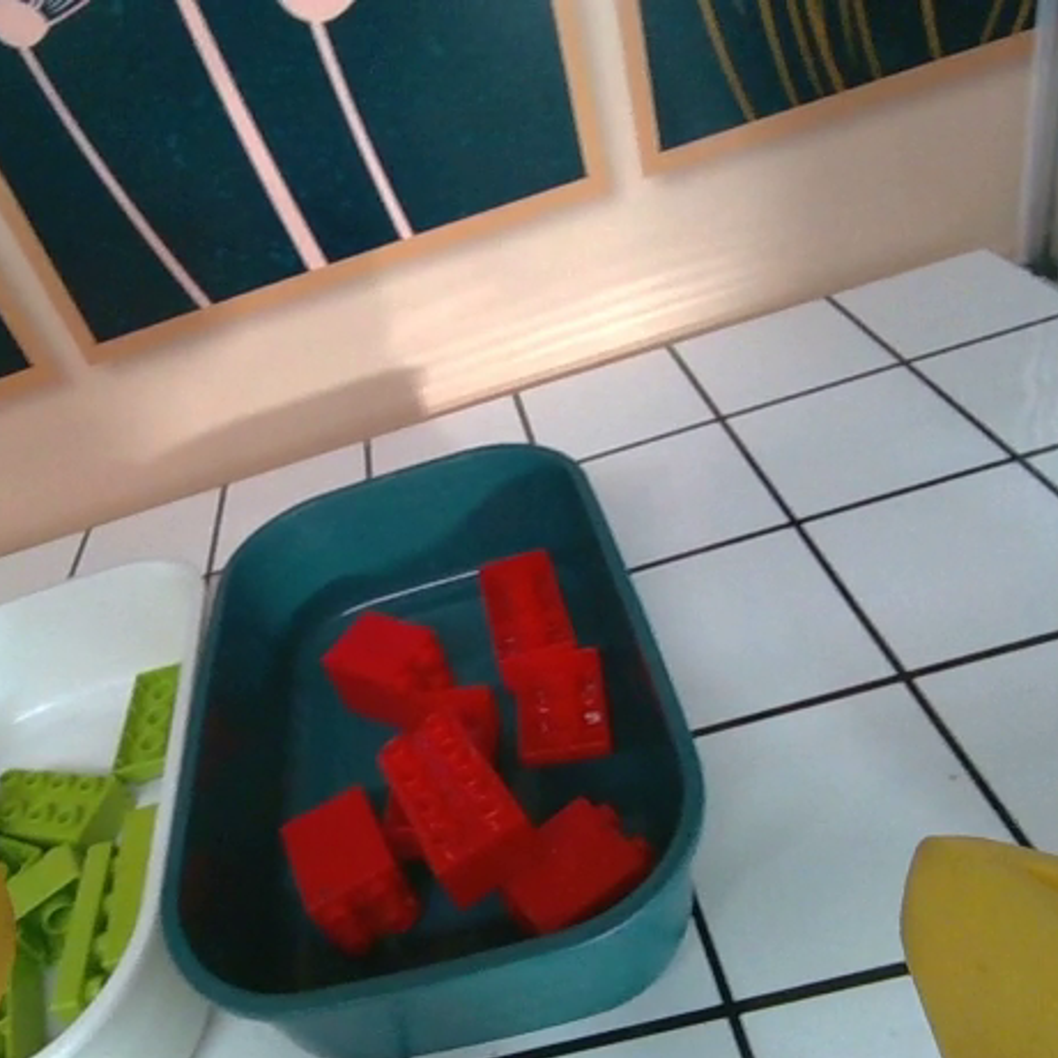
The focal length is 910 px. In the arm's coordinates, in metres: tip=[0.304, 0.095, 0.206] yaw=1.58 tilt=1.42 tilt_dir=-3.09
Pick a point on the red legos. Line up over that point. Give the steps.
Red legos: at (465, 783)
Spot straight below the gripper: below the picture
Gap right in the picture ~ -0.036 m
Gap up in the picture ~ 0.139 m
Picture right, in the arm's axes = (cos(yaw), sin(yaw)) = (cos(1.58), sin(1.58)) = (-0.009, 1.000)
Picture up, in the arm's axes = (-sin(yaw), cos(yaw)) = (-1.000, -0.009)
Move = gap right * picture right + gap up * picture up = -0.036 * (-0.009, 1.000) + 0.139 * (-1.000, -0.009) = (-0.139, -0.037) m
New position = tip + move = (0.304, 0.095) + (-0.139, -0.037) = (0.165, 0.058) m
Length of the move = sqrt((-0.139)**2 + (-0.037)**2) = 0.144 m
Lined up to begin with (within 0.02 m)? 0.144 >= 0.02, so no
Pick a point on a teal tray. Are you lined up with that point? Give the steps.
Teal tray: at (385, 484)
Spot straight below the gripper: below the picture
Gap right in the picture ~ -0.061 m
Gap up in the picture ~ 0.306 m
Picture right, in the arm's axes = (cos(yaw), sin(yaw)) = (cos(1.58), sin(1.58)) = (-0.009, 1.000)
Picture up, in the arm's axes = (-sin(yaw), cos(yaw)) = (-1.000, -0.009)
Move = gap right * picture right + gap up * picture up = -0.061 * (-0.009, 1.000) + 0.306 * (-1.000, -0.009) = (-0.305, -0.064) m
New position = tip + move = (0.304, 0.095) + (-0.305, -0.064) = (-0.001, 0.031) m
Length of the move = sqrt((-0.305)**2 + (-0.064)**2) = 0.312 m
Lined up (within 0.02 m)? 0.312 >= 0.02, so no
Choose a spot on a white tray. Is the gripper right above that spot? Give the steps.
White tray: at (17, 668)
Spot straight below the gripper: below the picture
Gap right in the picture ~ -0.265 m
Gap up in the picture ~ 0.281 m
Picture right, in the arm's axes = (cos(yaw), sin(yaw)) = (cos(1.58), sin(1.58)) = (-0.009, 1.000)
Picture up, in the arm's axes = (-sin(yaw), cos(yaw)) = (-1.000, -0.009)
Move = gap right * picture right + gap up * picture up = -0.265 * (-0.009, 1.000) + 0.281 * (-1.000, -0.009) = (-0.279, -0.268) m
New position = tip + move = (0.304, 0.095) + (-0.279, -0.268) = (0.025, -0.173) m
Length of the move = sqrt((-0.279)**2 + (-0.268)**2) = 0.387 m
Lined up (within 0.02 m)? 0.387 >= 0.02, so no
